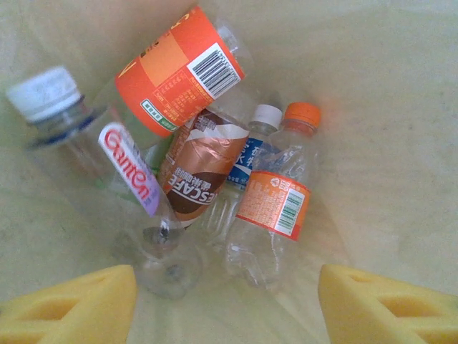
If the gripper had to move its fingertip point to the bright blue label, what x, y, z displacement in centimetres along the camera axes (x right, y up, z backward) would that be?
[1.4, 3.6, -17.2]

